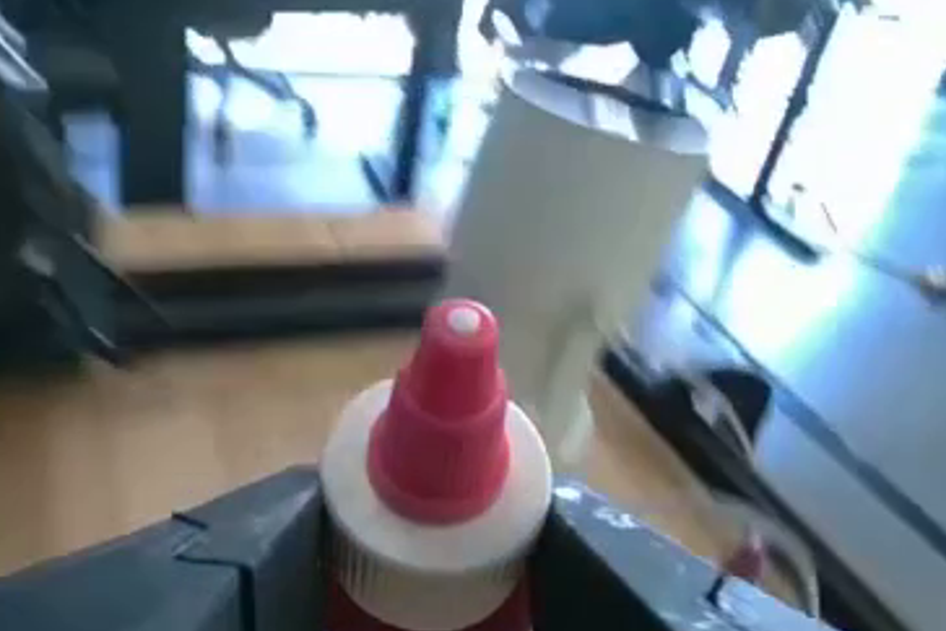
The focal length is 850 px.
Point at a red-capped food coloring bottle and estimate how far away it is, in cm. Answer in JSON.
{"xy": [432, 460], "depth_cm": 8.8}
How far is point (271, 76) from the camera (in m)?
3.336
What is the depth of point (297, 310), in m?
0.529
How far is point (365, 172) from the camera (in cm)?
277.2
